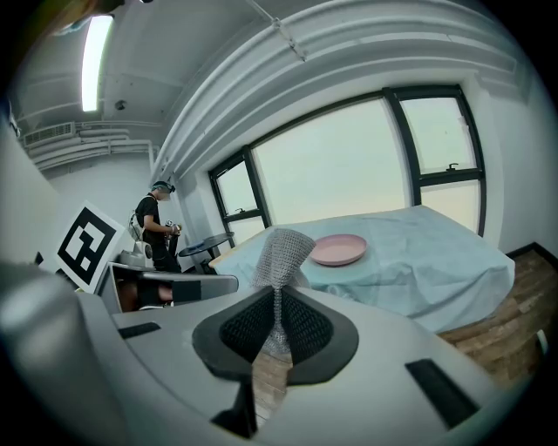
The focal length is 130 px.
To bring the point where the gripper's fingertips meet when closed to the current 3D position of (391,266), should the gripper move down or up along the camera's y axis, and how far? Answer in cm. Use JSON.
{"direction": "down", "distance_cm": 8.7}

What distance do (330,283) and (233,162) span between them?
192.6cm

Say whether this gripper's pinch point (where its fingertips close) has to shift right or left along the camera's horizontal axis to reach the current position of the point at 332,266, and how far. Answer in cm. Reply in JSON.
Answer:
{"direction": "right", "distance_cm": 19.8}

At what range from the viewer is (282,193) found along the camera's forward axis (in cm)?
158.0

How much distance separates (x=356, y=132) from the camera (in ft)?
3.242

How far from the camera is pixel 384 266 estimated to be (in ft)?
1.115

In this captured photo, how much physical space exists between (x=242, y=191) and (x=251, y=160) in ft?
1.593

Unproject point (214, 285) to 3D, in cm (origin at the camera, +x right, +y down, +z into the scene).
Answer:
(-6.8, 6.7, 12.2)

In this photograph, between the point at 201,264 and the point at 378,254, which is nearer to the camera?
the point at 378,254

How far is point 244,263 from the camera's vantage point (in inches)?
25.31

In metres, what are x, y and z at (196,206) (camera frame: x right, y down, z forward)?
(-1.406, -0.253, 2.032)

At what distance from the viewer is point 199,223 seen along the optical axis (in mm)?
2124

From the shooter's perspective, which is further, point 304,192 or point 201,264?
point 201,264

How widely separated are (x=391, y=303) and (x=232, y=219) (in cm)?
216.6

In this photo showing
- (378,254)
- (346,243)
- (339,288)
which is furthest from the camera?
(346,243)

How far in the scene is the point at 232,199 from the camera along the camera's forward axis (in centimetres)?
205.6

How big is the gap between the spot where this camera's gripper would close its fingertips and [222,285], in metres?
0.061

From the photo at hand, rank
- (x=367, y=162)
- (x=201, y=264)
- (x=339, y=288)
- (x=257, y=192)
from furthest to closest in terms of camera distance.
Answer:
(x=201, y=264), (x=257, y=192), (x=367, y=162), (x=339, y=288)

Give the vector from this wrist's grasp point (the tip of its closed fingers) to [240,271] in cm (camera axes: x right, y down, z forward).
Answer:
(-18.5, 19.3, 50.9)

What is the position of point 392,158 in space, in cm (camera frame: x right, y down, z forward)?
(102.0, -57.1, 89.5)

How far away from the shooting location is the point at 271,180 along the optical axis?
1.599 metres

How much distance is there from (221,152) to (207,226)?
115.9 cm

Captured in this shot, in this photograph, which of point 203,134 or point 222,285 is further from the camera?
point 203,134

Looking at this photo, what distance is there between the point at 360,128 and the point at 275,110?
0.807 meters

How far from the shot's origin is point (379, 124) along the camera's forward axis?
2.798 ft

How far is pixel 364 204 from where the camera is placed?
1151 millimetres

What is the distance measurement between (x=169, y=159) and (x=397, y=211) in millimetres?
2673
